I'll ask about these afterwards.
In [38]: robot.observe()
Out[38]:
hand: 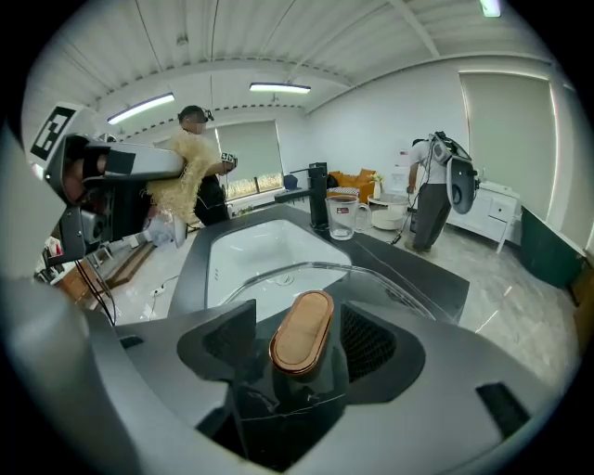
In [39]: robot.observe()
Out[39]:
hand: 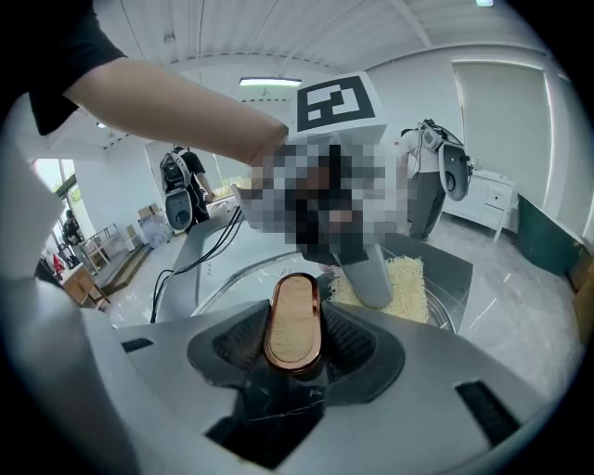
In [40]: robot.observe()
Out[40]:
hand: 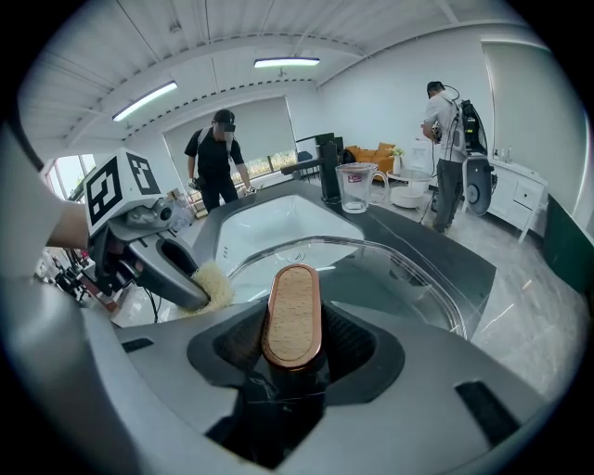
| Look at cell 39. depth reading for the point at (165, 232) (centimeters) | 281.6 |
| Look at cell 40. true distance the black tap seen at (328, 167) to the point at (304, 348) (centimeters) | 37.1 |
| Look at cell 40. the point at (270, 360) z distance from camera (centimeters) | 6.5 |
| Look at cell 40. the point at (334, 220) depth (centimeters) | 32.9 |
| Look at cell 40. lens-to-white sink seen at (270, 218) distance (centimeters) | 54.8 |
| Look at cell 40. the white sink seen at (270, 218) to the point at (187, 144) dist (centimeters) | 434.7 |
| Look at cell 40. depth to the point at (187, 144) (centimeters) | 281.9 |
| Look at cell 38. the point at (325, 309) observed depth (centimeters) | 11.1 |
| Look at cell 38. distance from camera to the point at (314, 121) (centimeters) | 353.6 |
